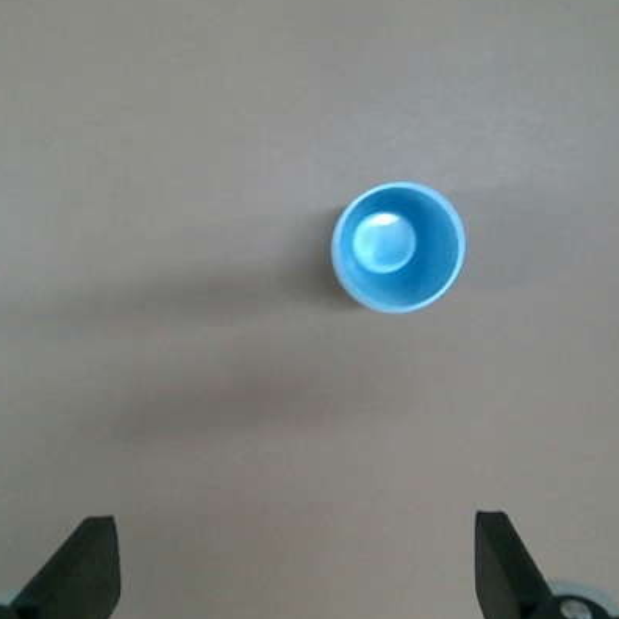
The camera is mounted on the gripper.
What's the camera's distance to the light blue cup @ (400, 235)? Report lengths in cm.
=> 46.7 cm
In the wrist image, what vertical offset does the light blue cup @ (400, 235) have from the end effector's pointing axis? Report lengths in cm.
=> Up: 7.7 cm
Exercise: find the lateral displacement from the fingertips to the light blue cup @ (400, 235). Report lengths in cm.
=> Right: 6.3 cm
